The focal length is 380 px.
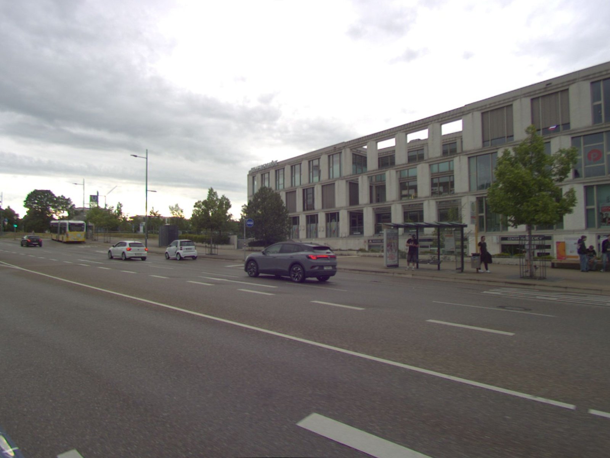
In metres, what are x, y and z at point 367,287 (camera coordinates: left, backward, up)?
(-2.30, -14.31, -2.09)

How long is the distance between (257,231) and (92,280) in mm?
28200

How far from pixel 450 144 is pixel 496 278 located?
35963mm

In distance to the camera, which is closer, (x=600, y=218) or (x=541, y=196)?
(x=541, y=196)

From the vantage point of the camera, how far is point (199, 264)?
84.8ft

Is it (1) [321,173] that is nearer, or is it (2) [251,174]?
(1) [321,173]

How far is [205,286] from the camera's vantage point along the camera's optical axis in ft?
39.4

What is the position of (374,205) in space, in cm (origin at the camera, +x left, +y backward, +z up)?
(-842, -4692, 276)

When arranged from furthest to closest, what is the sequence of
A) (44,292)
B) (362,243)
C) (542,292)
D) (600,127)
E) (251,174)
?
(251,174), (362,243), (600,127), (542,292), (44,292)

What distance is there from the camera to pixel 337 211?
5197cm

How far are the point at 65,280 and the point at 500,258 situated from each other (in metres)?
23.3

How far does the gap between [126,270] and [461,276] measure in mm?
16009

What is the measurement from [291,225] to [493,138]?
2207 centimetres

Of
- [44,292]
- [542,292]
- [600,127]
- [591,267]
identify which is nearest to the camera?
[44,292]

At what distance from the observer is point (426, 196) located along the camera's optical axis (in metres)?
41.8

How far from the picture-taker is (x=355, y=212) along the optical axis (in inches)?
2071

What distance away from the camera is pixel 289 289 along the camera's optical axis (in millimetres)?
12410

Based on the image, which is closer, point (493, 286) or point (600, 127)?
point (493, 286)

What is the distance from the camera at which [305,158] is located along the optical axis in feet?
187

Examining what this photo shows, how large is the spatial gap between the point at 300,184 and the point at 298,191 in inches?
45.7

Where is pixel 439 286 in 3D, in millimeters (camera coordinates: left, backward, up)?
(-5225, -15276, -2177)

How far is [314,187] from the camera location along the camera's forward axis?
55494 mm

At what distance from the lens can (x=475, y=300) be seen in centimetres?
1121
